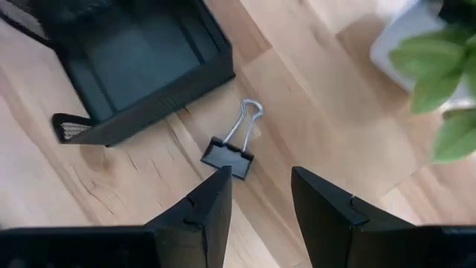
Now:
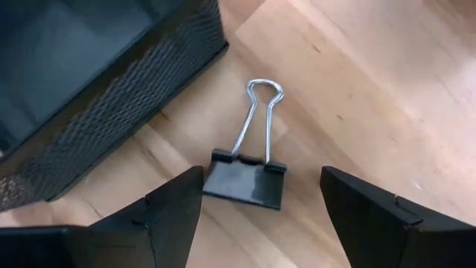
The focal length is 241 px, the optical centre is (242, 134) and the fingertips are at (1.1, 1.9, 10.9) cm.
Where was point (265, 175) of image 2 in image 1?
[240, 158]
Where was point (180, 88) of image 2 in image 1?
[201, 95]
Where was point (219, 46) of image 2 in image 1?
[229, 75]
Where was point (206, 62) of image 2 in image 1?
[219, 83]
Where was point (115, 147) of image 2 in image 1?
[153, 123]
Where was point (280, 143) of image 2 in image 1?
[254, 141]
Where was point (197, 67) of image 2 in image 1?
[214, 85]
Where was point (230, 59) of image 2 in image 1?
[235, 84]
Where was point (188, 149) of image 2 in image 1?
[197, 134]
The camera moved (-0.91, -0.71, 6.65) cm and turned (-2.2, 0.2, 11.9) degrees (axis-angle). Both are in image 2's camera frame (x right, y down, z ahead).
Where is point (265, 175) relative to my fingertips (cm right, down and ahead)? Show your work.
Match in image 1: (240, 158)
Lens distortion: small
With the camera's turn undone = (240, 158) rotated by (2.2, -0.2, -11.9) degrees = (243, 149)
Parallax in y = 149 − 175 = -26 px
Pixels from centre = 149 − 134 = 15 px
Depth = (focal length × move down − pixels from centre × move ahead) ÷ parallax = (241 × (-0.71) − 15 × 6.65) ÷ (-26) = (-171.11 − 99.75) ÷ (-26) = -270.86 ÷ (-26) = 10.4 cm
Right of the camera = (x − centre x) × depth ÷ focal length = (265 − 242) × 10.4 ÷ 241 = 1.0 cm
Down from the camera = (y − centre y) × depth ÷ focal length = (175 − 134) × 10.4 ÷ 241 = 1.8 cm
Offset = (right, down, depth) − fingertips = (1.0, 1.8, 10.4) − (1.1, 1.9, 10.9) = (-0.1, -0.1, -0.5) cm
Between the fingers? yes
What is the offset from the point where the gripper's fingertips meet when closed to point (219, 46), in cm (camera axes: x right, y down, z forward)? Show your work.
Match in image 1: (229, 75)
Lens distortion: small
With the camera's turn undone = (229, 75) rotated by (2.2, -0.2, -11.9) degrees = (215, 69)
Parallax in y = 69 − 46 = 23 px
Pixels from centre = 69 − 134 = -65 px
Depth = (focal length × move down − pixels from centre × move ahead) ÷ parallax = (241 × (-0.71) − (-65) × 6.65) ÷ 23 = (-171.11 − (-432.25)) ÷ 23 = 261.14 ÷ 23 = 11.4 cm
Right of the camera = (x − centre x) × depth ÷ focal length = (219 − 242) × 11.4 ÷ 241 = -1.1 cm
Down from the camera = (y − centre y) × depth ÷ focal length = (46 − 134) × 11.4 ÷ 241 = -4.2 cm
Offset = (right, down, depth) − fingertips = (-1.1, -4.2, 11.4) − (1.1, 1.9, 10.9) = (-2.2, -6.1, 0.5) cm
Between the fingers? no
